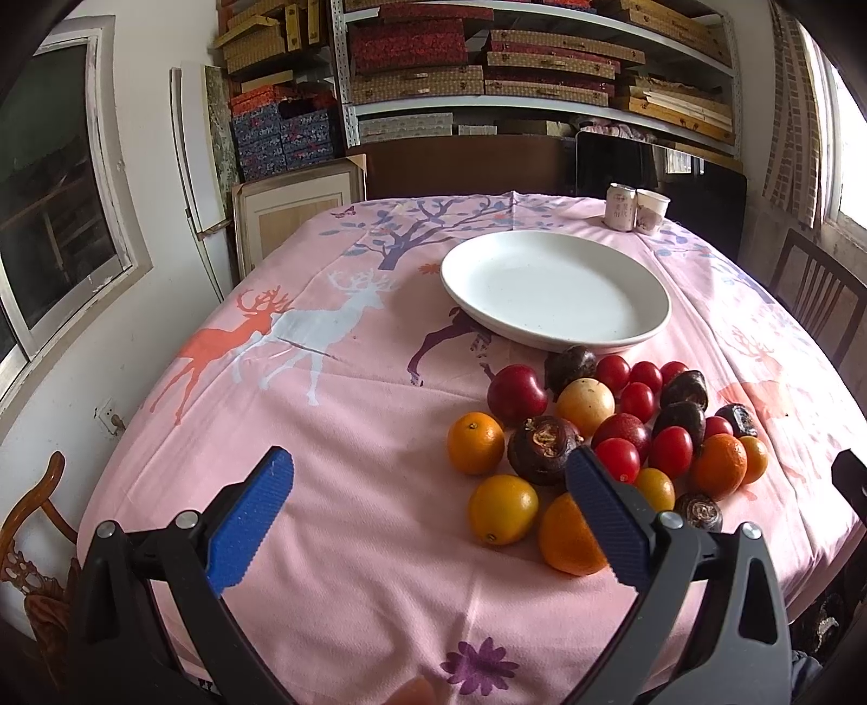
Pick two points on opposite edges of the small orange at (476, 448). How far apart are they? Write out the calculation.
True size ≈ 3.7 cm
Endpoints: (476, 412), (476, 474)
Size in the image = 474 - 412 = 62 px
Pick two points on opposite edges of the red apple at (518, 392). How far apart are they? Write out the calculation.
True size ≈ 3.7 cm
Endpoints: (489, 407), (539, 382)
Size in the image = sqrt((539 - 489)^2 + (407 - 382)^2) = 56 px
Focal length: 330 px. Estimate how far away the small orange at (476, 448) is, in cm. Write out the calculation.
Distance = focal length * true size / size in the image = 330 * 3.7 / 62 = 19.7 cm
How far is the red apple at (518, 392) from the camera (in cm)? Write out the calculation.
Distance = focal length * true size / size in the image = 330 * 3.7 / 56 = 21.8 cm
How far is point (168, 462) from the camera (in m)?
0.191
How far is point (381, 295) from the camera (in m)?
0.384
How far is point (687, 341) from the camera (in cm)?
28.0
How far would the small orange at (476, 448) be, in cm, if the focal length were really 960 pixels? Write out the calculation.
Distance = focal length * true size / size in the image = 960 * 3.7 / 62 = 57.3 cm
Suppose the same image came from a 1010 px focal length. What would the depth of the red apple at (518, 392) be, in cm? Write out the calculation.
Distance = focal length * true size / size in the image = 1010 * 3.7 / 56 = 66.7 cm
